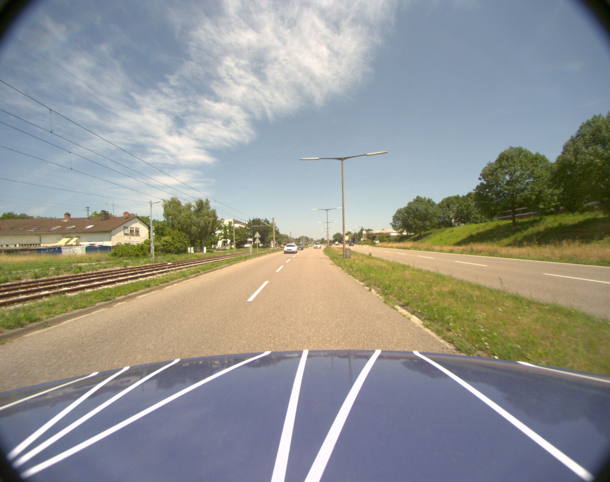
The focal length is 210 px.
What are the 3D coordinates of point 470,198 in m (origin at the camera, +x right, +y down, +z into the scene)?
(37.78, -10.24, 49.15)

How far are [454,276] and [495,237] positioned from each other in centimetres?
2642

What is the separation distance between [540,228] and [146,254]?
47.7 metres

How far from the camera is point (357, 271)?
10467mm

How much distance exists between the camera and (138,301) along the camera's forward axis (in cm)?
661

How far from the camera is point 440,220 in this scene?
5953 cm

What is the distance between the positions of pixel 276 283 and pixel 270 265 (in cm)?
751

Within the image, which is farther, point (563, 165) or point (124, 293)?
point (563, 165)

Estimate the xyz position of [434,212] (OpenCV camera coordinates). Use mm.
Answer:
(30911, -7453, 51518)

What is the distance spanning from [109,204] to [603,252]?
56.5m

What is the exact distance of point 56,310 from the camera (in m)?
5.22

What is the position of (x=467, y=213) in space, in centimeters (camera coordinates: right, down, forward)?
(3635, -685, 4841)

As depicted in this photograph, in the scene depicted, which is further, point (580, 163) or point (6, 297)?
point (580, 163)

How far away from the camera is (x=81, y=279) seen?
12106 mm

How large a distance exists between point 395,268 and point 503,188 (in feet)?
83.0

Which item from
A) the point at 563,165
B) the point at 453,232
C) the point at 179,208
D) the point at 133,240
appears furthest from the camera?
the point at 179,208

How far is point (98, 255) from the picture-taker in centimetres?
2617

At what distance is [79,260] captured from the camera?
23.6 metres

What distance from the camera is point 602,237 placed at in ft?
56.8

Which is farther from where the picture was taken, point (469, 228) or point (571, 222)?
point (469, 228)

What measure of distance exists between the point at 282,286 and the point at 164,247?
109 feet

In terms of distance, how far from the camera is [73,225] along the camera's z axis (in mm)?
34809

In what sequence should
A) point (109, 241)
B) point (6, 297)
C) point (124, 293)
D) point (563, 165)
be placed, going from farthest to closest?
point (109, 241), point (563, 165), point (6, 297), point (124, 293)
